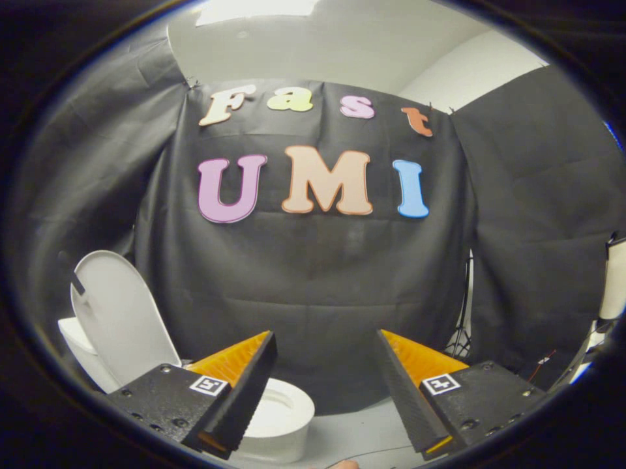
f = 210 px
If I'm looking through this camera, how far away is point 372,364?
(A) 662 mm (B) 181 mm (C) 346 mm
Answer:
(A)
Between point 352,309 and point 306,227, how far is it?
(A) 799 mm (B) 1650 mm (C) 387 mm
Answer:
(C)
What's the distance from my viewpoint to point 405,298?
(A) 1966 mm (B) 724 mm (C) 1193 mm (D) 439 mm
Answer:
(B)
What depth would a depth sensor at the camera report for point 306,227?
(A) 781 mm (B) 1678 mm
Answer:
(A)
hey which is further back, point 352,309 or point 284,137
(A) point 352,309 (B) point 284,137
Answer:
(B)
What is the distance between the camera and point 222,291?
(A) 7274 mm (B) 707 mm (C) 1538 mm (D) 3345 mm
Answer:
(B)
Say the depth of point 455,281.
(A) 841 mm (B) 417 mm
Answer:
(A)
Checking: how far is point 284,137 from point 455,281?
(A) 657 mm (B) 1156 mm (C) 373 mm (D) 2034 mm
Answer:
(B)
